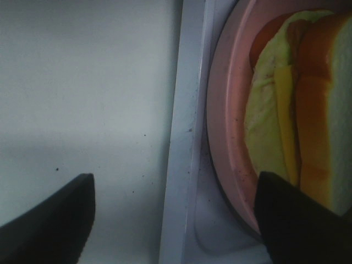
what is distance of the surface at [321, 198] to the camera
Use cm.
19.2 cm
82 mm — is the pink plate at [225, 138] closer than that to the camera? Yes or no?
no
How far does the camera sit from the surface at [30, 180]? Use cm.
17.5 cm
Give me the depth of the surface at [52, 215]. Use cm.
8.2 cm
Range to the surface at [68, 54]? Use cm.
18.0 cm
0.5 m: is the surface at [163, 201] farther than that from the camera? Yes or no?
no
